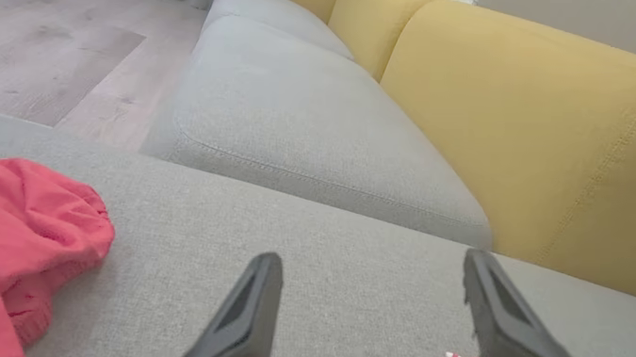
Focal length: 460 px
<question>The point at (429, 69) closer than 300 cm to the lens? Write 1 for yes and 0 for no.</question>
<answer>1</answer>
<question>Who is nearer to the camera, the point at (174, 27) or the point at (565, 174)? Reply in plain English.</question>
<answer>Between the point at (174, 27) and the point at (565, 174), the lens is nearest to the point at (565, 174).</answer>
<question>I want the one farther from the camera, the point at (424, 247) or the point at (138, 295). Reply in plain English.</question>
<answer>Out of the point at (424, 247) and the point at (138, 295), the one further from the camera is the point at (424, 247).</answer>
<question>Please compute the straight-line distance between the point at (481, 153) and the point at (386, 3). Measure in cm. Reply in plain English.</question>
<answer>The estimated distance from the point at (386, 3) to the point at (481, 153) is 111.4 cm.</answer>
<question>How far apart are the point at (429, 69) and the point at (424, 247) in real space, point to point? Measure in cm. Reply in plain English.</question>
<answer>The Euclidean distance from the point at (429, 69) to the point at (424, 247) measures 94.5 cm.</answer>
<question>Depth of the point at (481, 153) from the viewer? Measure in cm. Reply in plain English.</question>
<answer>The depth of the point at (481, 153) is 93.4 cm.</answer>
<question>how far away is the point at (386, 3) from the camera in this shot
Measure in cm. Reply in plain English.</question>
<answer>The photo places the point at (386, 3) at a depth of 185.3 cm.</answer>
